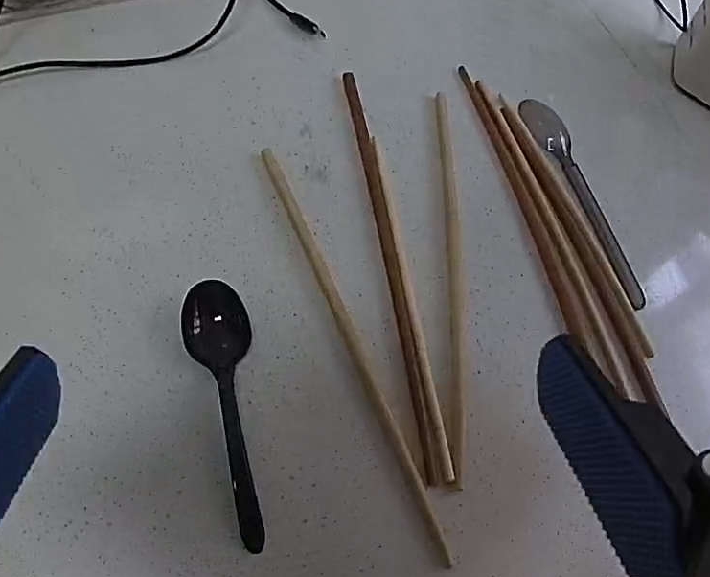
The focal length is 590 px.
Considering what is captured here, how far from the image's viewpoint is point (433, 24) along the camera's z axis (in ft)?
1.310

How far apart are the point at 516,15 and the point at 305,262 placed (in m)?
0.283

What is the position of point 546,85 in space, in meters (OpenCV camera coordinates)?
(0.142, -0.141, 0.392)

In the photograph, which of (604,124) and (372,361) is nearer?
(372,361)

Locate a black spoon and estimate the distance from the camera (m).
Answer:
(226, 371), 0.262 m

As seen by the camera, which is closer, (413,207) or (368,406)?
(368,406)

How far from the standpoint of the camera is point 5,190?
0.284m

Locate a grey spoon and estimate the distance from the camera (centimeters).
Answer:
(584, 198), 34.7 centimeters

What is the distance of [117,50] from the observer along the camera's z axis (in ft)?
1.115

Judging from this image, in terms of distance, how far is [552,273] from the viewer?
0.321 metres

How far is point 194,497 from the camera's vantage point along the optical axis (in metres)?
0.242

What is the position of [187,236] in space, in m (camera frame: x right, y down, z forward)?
(-0.086, -0.026, 0.294)

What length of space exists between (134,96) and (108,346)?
6.29 inches

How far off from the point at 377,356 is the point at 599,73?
0.294 meters

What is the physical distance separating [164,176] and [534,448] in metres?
0.242

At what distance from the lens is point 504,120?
360 millimetres

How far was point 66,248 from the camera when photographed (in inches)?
10.94

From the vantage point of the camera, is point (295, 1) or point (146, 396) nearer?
point (146, 396)

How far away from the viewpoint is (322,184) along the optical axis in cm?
32.2
